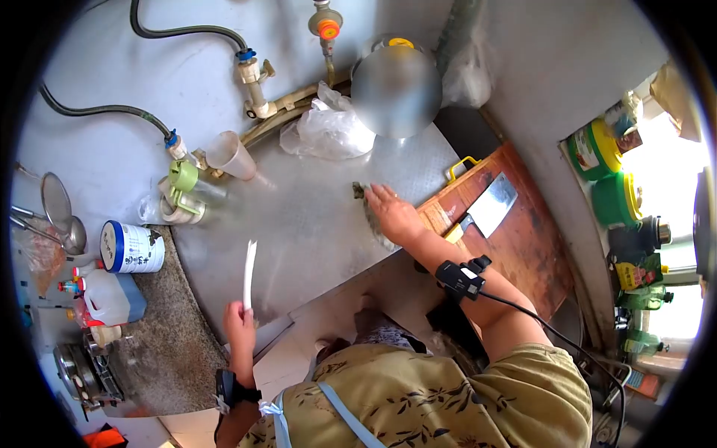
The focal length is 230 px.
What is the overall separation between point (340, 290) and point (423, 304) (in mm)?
461

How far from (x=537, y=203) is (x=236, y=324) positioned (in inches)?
32.16

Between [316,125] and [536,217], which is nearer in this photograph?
[316,125]

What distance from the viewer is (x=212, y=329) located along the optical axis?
0.477 metres

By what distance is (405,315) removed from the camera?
1.170 m

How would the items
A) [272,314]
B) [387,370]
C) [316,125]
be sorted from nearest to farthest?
[387,370] < [316,125] < [272,314]

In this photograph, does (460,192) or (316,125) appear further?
(460,192)

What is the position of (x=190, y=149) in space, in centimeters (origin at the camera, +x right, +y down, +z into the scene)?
(-43.1, -18.5, 43.5)

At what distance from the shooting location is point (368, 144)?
0.512 metres

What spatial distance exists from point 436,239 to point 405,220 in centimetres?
6.6

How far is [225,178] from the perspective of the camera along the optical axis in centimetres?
52.9

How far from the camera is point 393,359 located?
0.869 feet

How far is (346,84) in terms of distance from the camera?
1.681ft

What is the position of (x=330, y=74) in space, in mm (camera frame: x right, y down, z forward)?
(-68, -320, 417)

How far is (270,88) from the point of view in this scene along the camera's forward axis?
1.486ft

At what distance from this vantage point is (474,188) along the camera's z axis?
50.6cm

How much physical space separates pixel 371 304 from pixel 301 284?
32.06 inches

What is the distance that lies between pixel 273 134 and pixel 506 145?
0.649 metres

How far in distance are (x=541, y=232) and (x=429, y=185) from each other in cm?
37.6

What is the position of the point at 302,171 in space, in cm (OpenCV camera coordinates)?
(-14.8, -12.7, 54.4)

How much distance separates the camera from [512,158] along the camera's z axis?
1.734ft

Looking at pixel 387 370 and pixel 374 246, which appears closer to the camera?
pixel 387 370

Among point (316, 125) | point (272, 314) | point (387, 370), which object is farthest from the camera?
point (272, 314)
